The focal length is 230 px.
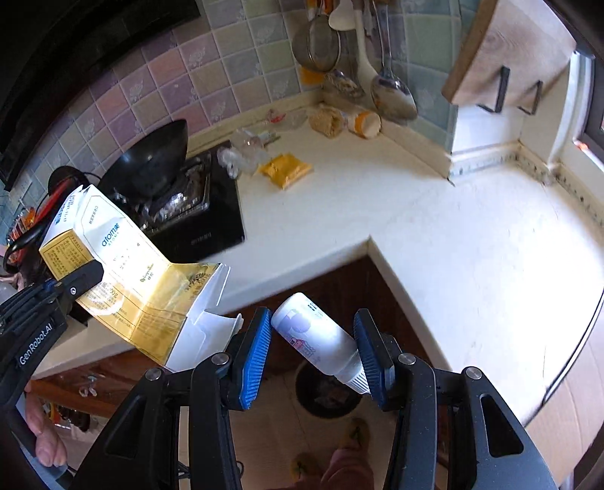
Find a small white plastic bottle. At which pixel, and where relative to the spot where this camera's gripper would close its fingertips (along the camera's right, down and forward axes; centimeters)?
(317, 339), offset (0.3, 0.3, -2.4)

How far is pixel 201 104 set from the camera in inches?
20.70

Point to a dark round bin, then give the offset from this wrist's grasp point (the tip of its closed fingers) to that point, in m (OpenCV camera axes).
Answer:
(324,392), offset (0.059, 0.469, 0.631)

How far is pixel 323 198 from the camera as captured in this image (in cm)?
34.9

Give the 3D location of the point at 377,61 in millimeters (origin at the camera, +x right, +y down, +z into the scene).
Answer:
(127, -358, 303)

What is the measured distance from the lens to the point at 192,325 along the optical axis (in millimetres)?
124

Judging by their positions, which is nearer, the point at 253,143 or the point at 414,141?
the point at 414,141

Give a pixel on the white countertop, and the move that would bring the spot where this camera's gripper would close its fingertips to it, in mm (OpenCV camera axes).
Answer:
(453,264), offset (175, -27, 116)

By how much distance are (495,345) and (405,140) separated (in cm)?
38.3

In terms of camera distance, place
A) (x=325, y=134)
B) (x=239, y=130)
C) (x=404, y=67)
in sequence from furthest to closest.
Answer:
(x=239, y=130), (x=325, y=134), (x=404, y=67)

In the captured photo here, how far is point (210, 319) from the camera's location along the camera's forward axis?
12.8cm

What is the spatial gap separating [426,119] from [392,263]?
273 mm

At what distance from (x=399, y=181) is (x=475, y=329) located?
0.25 metres

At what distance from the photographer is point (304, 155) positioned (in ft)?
1.43

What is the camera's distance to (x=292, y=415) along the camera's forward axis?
30.81 inches

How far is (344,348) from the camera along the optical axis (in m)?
0.11

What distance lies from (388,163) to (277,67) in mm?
475

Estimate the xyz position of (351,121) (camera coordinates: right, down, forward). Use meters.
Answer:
(0.090, -0.283, 0.427)

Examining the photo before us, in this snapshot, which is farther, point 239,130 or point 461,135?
point 239,130

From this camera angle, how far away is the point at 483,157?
0.32 metres

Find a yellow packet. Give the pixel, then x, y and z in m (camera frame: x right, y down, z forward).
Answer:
(285, 169), at (-0.039, -0.147, 0.378)
